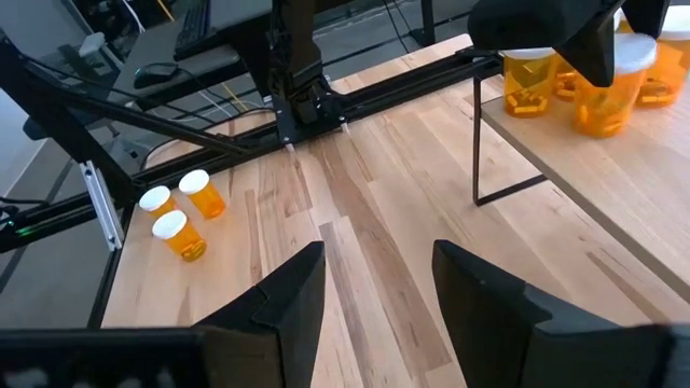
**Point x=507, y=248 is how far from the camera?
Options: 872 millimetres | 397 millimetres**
397 millimetres

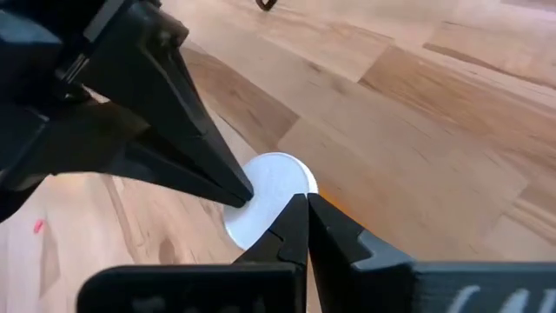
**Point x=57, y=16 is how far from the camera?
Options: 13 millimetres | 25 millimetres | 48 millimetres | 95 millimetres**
95 millimetres

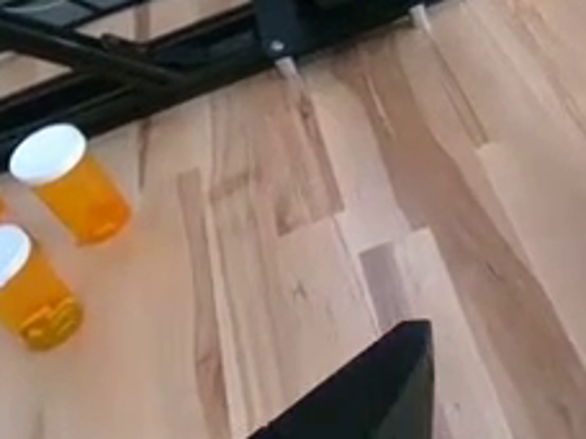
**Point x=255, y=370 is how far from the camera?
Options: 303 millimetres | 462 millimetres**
462 millimetres

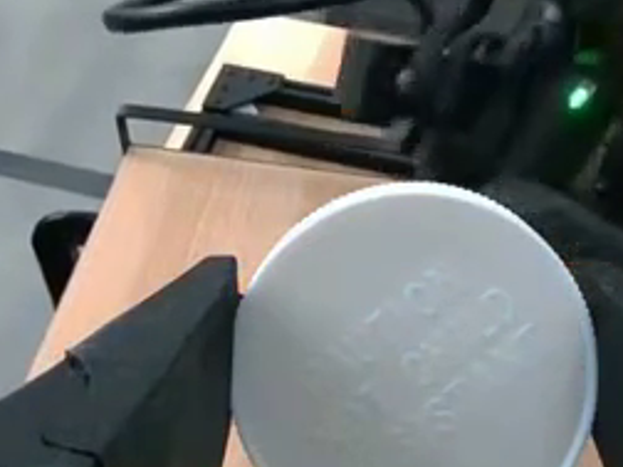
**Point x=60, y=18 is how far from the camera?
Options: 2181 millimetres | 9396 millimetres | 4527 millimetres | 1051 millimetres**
2181 millimetres

